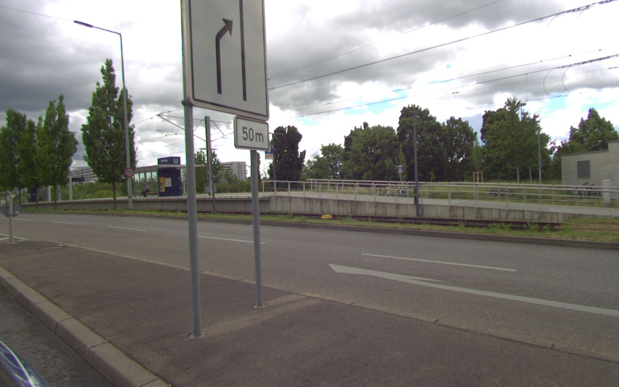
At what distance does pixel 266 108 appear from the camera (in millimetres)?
4385

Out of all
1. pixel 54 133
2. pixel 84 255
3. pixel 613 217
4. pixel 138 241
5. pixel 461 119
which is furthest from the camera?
pixel 461 119

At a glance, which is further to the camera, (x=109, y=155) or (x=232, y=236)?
(x=109, y=155)

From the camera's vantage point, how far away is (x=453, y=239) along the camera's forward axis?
994 cm

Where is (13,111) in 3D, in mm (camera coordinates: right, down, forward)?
(-31023, -8391, 40355)

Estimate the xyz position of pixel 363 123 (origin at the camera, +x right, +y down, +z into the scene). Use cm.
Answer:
(741, -925, 5081)

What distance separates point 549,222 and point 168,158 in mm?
30684

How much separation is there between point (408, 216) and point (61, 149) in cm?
3037

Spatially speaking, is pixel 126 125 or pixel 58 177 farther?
pixel 58 177

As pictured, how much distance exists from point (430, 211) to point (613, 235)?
855 centimetres

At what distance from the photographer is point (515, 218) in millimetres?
15241

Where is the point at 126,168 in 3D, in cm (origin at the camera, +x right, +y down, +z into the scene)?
(-1259, -168, 2630)

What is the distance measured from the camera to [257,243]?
10.3m

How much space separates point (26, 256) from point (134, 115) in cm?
2147

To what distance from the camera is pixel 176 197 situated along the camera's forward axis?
115ft

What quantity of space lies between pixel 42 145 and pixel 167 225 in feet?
79.6

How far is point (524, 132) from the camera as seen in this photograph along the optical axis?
94.1 feet

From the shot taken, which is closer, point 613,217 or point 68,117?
point 613,217

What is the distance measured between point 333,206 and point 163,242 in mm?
11537

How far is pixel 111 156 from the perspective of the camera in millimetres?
25646

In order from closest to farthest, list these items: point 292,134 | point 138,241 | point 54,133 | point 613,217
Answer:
1. point 138,241
2. point 613,217
3. point 54,133
4. point 292,134

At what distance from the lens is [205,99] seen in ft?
11.5

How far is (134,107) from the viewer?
28.0 meters
